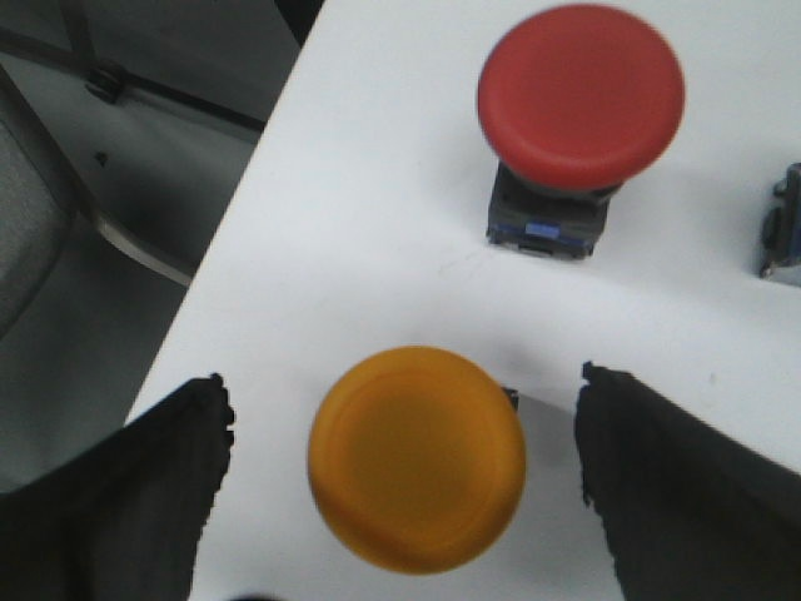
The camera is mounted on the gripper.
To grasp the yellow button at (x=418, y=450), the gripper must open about 38 millimeters.
